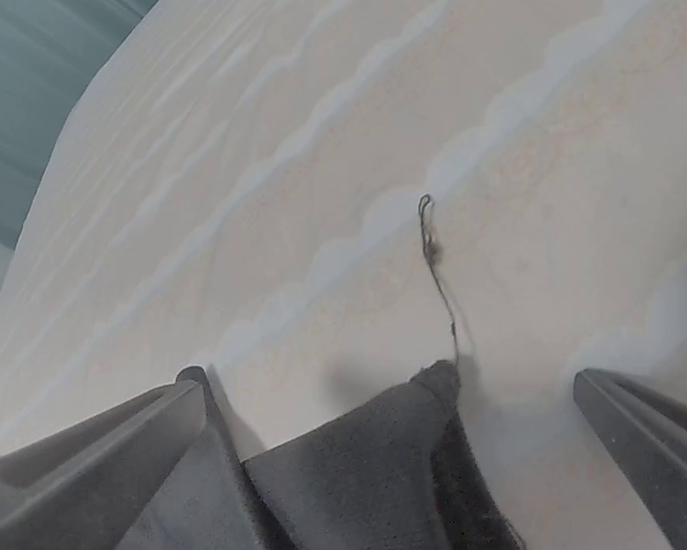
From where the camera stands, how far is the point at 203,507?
0.140 meters

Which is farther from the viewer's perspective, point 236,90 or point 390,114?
point 236,90

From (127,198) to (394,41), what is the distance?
0.271m

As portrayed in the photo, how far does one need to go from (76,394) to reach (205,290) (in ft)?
0.551

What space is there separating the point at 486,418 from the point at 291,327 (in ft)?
0.255

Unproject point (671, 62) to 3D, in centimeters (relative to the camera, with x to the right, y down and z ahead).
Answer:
(9.4, -5.6, 8.3)

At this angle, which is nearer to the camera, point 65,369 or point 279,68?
point 279,68

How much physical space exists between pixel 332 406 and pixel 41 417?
33.2 cm

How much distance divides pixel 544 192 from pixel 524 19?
0.074m

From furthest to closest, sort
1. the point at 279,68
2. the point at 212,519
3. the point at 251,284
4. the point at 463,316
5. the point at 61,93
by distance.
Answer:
the point at 61,93, the point at 279,68, the point at 251,284, the point at 212,519, the point at 463,316

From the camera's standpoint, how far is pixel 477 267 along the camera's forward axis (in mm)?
110

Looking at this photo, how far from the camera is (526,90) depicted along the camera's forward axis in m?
0.114

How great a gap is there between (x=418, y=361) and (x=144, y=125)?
39.4cm

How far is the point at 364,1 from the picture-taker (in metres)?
0.194

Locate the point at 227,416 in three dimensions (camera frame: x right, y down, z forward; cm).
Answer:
(-4.5, 5.6, 15.8)

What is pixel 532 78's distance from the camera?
11.3cm

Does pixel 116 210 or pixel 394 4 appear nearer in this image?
pixel 394 4

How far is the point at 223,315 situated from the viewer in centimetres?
18.0

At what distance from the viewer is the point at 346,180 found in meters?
0.156

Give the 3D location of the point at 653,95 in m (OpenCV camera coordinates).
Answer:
(0.086, -0.046, 0.086)

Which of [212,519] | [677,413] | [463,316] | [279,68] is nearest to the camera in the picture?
[677,413]

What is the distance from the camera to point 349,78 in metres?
0.177

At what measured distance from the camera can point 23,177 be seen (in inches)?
66.22
